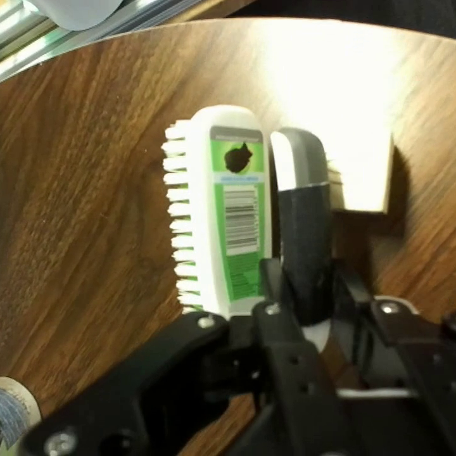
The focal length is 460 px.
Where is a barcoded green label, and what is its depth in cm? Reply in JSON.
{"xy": [236, 143], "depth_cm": 17.7}
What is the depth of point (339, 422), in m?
0.077
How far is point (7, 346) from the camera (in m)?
0.279
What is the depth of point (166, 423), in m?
0.103
